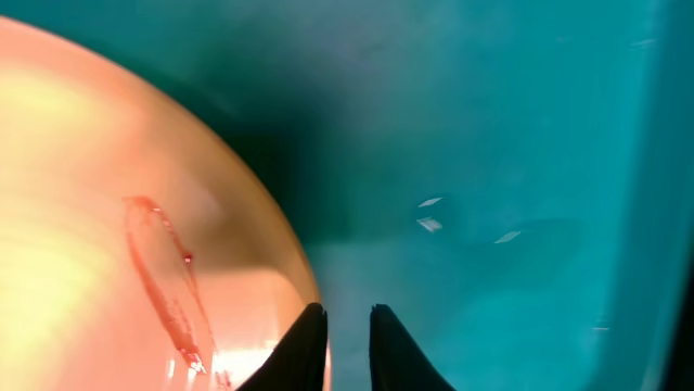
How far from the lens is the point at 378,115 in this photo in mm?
111

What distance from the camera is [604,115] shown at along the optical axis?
12.3cm

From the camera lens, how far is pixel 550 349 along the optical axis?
0.472ft

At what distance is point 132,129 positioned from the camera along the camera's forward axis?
10.2cm

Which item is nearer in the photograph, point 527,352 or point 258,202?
point 258,202

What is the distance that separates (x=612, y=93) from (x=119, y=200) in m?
0.17

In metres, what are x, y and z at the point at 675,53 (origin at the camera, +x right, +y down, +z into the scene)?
(0.110, -0.048, 0.118)

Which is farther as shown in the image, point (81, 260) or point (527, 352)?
point (527, 352)

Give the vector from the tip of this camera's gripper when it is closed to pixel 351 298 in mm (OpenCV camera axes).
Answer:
(2, 2, 29)

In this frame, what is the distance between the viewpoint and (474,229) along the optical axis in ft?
0.41

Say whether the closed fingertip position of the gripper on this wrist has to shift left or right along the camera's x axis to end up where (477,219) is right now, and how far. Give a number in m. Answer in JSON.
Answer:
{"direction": "right", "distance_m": 0.046}

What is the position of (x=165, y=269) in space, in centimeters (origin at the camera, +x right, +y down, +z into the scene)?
(-5.9, 2.4, 11.3)

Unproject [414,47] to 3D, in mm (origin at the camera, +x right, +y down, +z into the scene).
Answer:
(20, -45, 107)

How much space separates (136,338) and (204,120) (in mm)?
76

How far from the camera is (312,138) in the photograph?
109mm

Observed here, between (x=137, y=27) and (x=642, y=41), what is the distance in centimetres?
16.0

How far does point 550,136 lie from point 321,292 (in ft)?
0.32

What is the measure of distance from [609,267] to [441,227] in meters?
0.07

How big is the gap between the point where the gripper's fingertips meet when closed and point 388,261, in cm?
3.4

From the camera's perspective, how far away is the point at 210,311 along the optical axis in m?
0.12

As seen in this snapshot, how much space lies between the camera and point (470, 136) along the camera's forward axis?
117 mm

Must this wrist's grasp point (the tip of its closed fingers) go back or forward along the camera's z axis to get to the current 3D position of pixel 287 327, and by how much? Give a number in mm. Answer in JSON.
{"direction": "forward", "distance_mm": 23}

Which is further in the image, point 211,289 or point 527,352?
point 527,352

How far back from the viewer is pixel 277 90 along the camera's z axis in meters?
0.10

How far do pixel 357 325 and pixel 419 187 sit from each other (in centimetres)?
5.5
